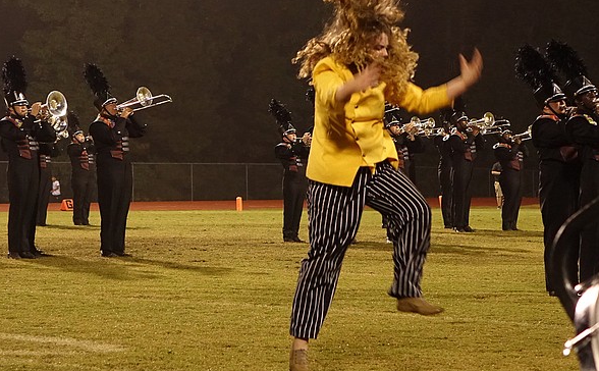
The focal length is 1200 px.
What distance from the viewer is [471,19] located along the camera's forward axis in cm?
5166

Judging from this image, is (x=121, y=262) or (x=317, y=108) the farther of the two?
(x=121, y=262)

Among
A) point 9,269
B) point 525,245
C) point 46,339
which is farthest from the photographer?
point 525,245

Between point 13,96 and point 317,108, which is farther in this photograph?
point 13,96

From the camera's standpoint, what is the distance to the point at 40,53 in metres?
41.8

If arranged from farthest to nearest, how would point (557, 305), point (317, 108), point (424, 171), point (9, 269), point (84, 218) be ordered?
point (424, 171)
point (84, 218)
point (9, 269)
point (557, 305)
point (317, 108)

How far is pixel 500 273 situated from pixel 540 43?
128 ft

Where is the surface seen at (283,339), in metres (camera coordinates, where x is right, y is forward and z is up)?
(-0.10, 7.35, -0.95)

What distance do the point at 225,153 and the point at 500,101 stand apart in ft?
38.1

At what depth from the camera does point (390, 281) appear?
11338 mm

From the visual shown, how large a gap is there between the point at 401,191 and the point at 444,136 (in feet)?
56.0

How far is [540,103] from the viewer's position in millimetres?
10013

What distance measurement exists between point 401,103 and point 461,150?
52.9ft

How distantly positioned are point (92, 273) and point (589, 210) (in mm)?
10100

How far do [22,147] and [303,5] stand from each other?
33751 mm

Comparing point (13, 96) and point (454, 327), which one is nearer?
point (454, 327)

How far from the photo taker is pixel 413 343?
719 cm

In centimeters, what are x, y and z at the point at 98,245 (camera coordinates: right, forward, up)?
(-292, 1736, -86)

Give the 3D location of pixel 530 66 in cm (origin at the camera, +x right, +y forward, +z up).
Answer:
(201, 1040, 103)

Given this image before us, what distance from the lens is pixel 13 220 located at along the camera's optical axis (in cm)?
1473

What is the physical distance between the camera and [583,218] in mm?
2824

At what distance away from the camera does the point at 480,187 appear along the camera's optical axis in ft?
146

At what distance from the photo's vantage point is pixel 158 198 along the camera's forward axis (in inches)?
1573
